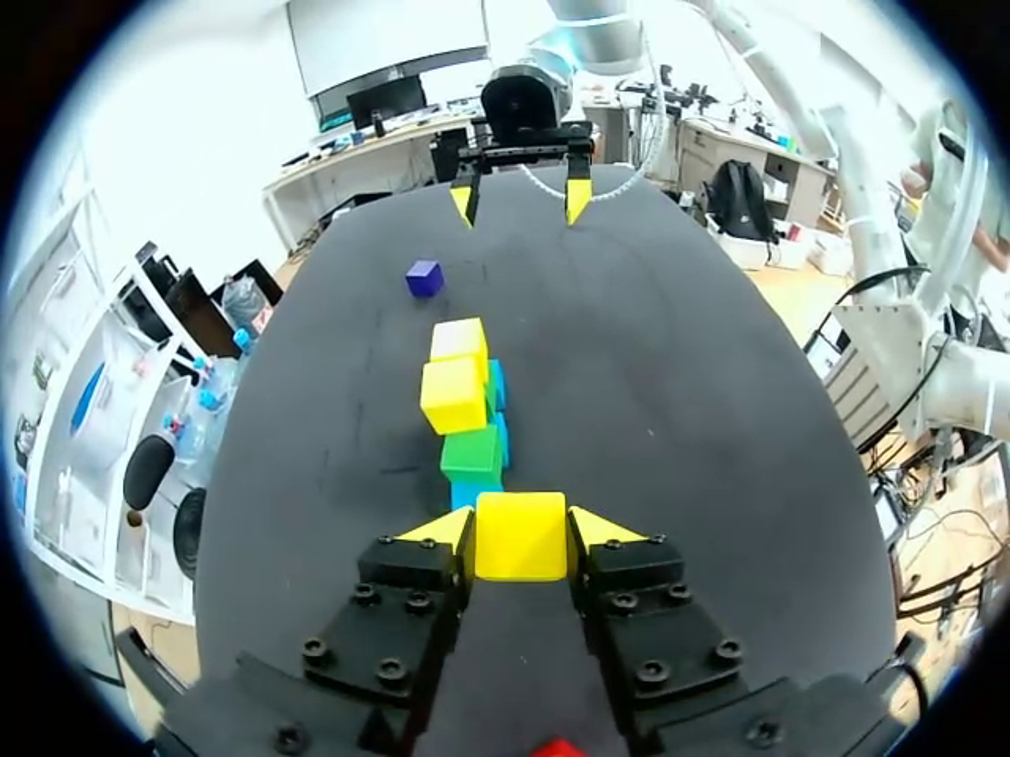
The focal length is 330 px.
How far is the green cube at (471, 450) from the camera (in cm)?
19.0
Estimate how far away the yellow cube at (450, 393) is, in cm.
18.8
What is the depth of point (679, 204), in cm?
159.0
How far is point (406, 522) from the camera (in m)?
0.219
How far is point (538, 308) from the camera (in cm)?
33.7
